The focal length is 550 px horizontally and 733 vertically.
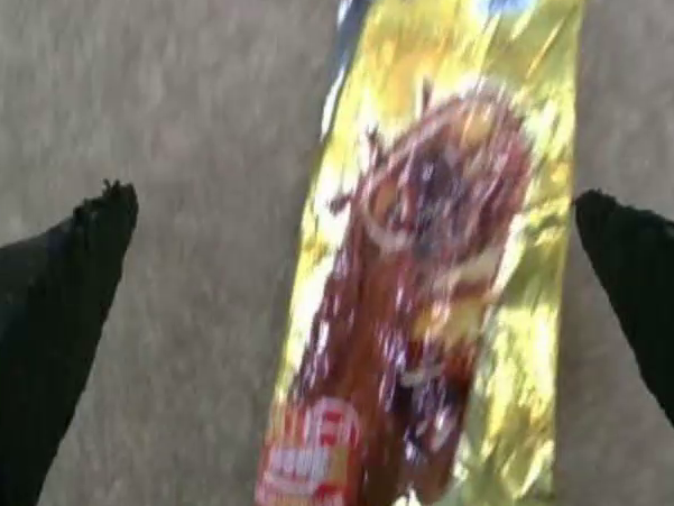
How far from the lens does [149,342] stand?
155 millimetres

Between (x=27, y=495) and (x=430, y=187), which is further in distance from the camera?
(x=430, y=187)

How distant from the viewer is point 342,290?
154 mm

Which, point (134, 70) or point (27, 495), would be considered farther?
point (134, 70)

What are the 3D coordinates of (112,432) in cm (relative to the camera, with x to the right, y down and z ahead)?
(-6.2, 3.7, 15.0)

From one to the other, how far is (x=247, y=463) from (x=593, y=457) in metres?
0.10

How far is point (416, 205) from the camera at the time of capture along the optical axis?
0.15 m

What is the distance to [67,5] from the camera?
0.18m

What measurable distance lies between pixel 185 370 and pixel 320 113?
0.234ft

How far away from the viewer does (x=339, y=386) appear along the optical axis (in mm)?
150

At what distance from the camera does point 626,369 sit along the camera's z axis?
6.24 inches

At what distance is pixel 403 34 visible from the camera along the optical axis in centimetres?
16.6

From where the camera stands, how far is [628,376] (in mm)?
158

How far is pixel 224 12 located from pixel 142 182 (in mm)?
51

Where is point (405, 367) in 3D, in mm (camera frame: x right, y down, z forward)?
(18, 23, 149)

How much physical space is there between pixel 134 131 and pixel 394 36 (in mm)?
85

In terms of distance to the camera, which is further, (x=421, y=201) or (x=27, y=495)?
(x=421, y=201)
